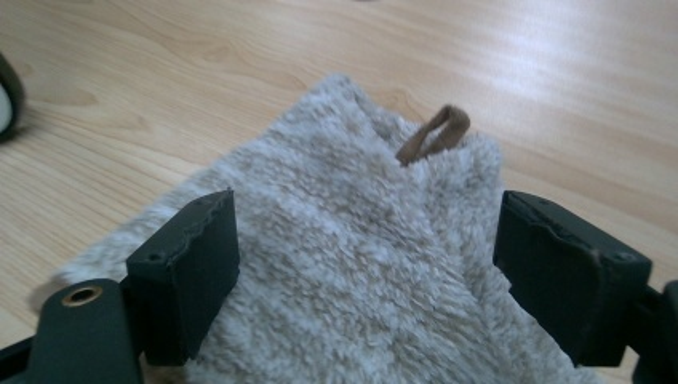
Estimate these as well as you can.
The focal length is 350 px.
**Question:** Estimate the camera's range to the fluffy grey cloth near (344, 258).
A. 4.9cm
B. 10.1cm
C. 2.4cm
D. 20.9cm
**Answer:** B. 10.1cm

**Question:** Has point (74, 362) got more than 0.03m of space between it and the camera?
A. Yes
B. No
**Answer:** A. Yes

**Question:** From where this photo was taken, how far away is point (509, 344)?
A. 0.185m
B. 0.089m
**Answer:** B. 0.089m

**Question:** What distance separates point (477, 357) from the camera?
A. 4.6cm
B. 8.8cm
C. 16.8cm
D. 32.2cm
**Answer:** B. 8.8cm

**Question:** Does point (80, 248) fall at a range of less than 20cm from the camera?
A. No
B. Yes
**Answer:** B. Yes

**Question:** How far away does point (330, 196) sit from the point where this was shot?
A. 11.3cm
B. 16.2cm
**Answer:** A. 11.3cm

